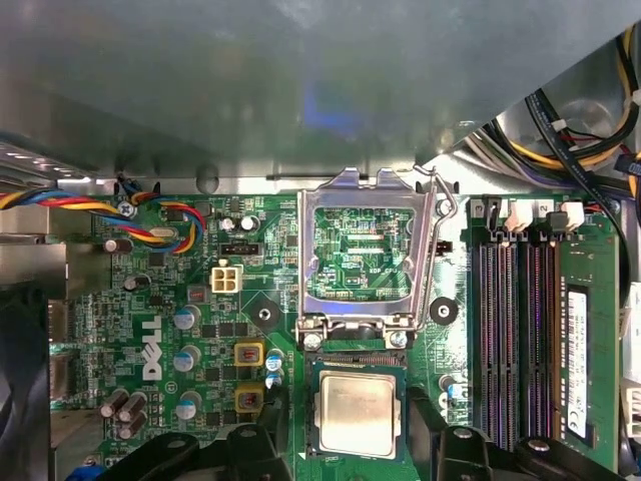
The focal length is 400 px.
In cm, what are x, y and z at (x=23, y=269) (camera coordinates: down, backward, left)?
(0.8, -12.9, 9.8)

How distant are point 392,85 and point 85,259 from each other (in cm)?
12.6

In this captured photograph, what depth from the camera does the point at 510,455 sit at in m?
0.11

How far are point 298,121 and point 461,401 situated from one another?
0.449 ft

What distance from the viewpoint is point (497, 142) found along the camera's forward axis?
0.510 feet

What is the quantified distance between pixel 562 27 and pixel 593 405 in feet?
0.46

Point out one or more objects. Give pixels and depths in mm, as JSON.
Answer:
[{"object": "green motherboard", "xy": [151, 332], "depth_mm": 162}, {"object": "cpu", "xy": [356, 415], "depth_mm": 154}]

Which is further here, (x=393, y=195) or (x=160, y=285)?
(x=160, y=285)

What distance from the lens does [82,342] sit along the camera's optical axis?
16.1cm

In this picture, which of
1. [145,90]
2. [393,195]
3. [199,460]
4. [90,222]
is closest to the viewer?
[145,90]

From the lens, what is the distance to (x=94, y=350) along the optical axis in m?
0.16

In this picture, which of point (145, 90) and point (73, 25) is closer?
point (73, 25)

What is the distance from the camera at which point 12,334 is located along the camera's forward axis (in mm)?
100

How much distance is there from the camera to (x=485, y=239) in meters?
0.17

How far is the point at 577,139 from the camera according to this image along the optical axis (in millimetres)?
174

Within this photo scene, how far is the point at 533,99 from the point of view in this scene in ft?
0.50

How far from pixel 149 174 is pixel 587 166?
18.0 cm

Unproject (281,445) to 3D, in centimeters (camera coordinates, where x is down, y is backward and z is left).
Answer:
(6.8, -13.3, 1.3)
